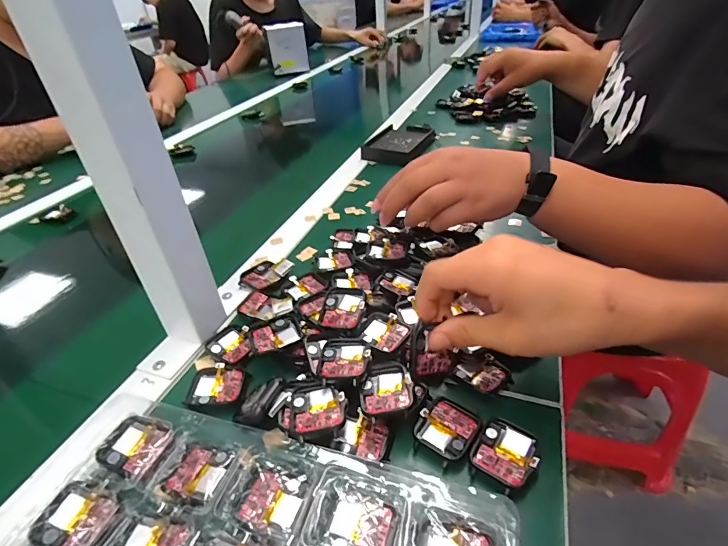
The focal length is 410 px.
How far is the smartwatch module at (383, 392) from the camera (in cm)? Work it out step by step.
Edges: (387, 362), (387, 414)
Real size ≈ 3.7 cm
Size in pixels = 414 - 362 = 52 px
Distance from the camera = focal length * real size / size in pixels = 410 * 3.7 / 52 = 29.2 cm
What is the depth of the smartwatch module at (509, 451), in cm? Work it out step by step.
Edges: (475, 440), (533, 472)
Real size ≈ 4.4 cm
Size in pixels = sqrt((533 - 475)^2 + (472 - 440)^2) = 66 px
Distance from the camera = focal length * real size / size in pixels = 410 * 4.4 / 66 = 27.3 cm
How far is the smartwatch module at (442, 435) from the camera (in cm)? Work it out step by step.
Edges: (419, 412), (471, 444)
Real size ≈ 4.3 cm
Size in pixels = sqrt((471 - 419)^2 + (444 - 412)^2) = 61 px
Distance from the camera = focal length * real size / size in pixels = 410 * 4.3 / 61 = 28.9 cm
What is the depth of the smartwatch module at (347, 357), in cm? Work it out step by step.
Edges: (319, 359), (370, 359)
Real size ≈ 3.9 cm
Size in pixels = 370 - 319 = 51 px
Distance from the camera = focal length * real size / size in pixels = 410 * 3.9 / 51 = 31.4 cm
